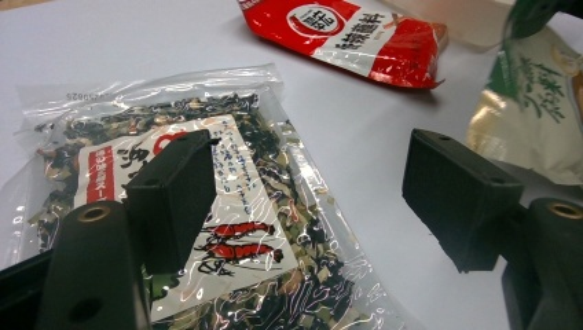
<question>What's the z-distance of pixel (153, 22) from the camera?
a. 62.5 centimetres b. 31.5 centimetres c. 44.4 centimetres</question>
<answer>b. 31.5 centimetres</answer>
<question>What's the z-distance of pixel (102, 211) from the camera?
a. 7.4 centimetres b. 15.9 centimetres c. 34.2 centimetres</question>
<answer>a. 7.4 centimetres</answer>
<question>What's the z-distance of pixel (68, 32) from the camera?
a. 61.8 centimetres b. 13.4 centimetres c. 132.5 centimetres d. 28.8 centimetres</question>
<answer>d. 28.8 centimetres</answer>
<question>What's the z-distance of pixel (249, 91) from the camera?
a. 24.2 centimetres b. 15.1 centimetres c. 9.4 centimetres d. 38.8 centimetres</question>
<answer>a. 24.2 centimetres</answer>
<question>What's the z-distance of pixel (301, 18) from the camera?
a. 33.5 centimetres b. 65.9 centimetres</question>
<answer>a. 33.5 centimetres</answer>
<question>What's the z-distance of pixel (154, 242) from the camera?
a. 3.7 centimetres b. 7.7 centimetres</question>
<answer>b. 7.7 centimetres</answer>
